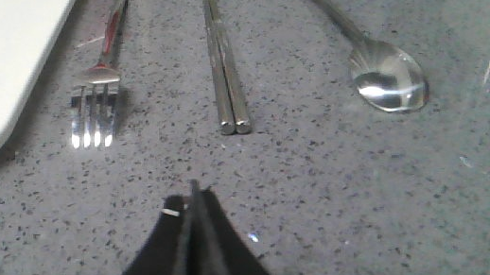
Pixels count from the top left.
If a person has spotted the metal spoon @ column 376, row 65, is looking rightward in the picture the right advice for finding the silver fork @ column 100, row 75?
no
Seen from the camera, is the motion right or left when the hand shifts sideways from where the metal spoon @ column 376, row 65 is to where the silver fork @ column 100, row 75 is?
left
